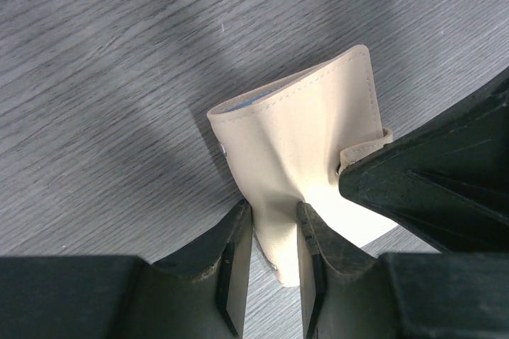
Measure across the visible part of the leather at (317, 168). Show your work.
True span ≈ 7.7 cm
Endpoints: (246, 198), (391, 138)
Apparent span = √((391 - 246)² + (198 - 138)²) = 157 px
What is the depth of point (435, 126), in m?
0.10
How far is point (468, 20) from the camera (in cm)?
16.7
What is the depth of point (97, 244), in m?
0.13
